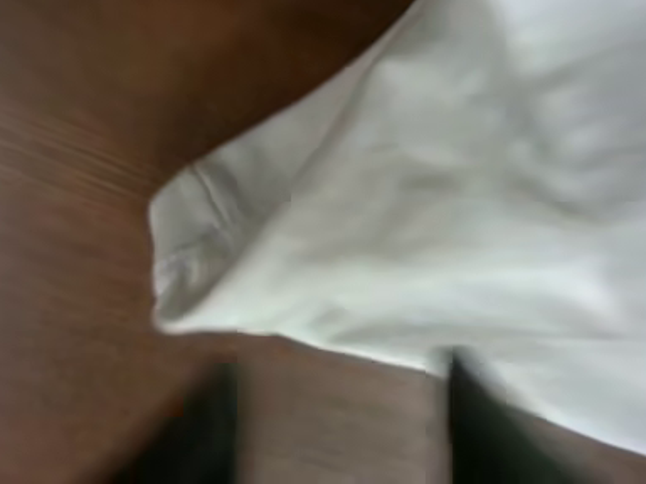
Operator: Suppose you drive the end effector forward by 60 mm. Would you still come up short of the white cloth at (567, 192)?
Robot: yes
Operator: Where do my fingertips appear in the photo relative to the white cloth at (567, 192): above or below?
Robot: below
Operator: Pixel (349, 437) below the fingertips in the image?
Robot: yes
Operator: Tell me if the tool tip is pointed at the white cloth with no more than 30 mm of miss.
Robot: no
